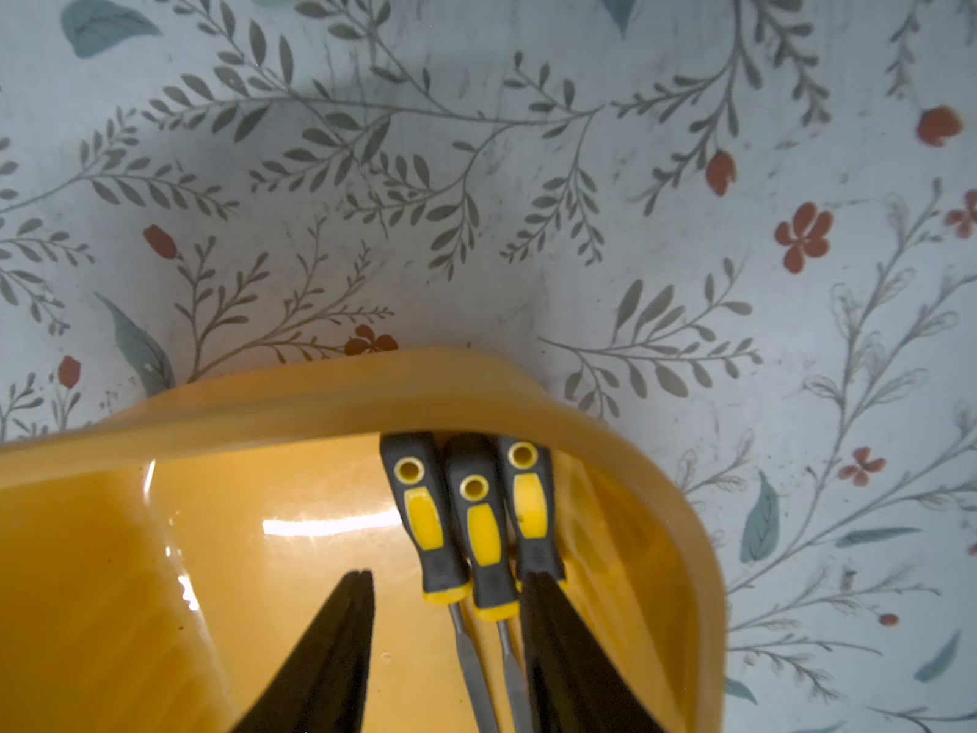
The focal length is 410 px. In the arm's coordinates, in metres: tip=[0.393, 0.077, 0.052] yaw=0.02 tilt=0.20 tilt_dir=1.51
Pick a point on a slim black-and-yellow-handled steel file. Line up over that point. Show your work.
Slim black-and-yellow-handled steel file: at (524, 459)
Where the gripper would land: (453, 516)
Gap right in the picture ≈ 0.020 m
Gap up in the picture ≈ 0.018 m
Picture right, in the arm's axes = (cos(yaw), sin(yaw)) = (cos(0.02), sin(0.02)) = (1.000, 0.020)
Picture up, in the arm's axes = (-sin(yaw), cos(yaw)) = (-0.020, 1.000)
Move = gap right × picture right + gap up × picture up = 0.020 × (1.000, 0.020) + 0.018 × (-0.020, 1.000) = (0.020, 0.018) m
Goal = tip + move = (0.393, 0.077) + (0.020, 0.018) = (0.413, 0.095) m
Distance to move = √(0.020² + 0.018²) = 0.027 m
Lined up before the move (within 0.02 m)? 0.027 ≥ 0.02, so no
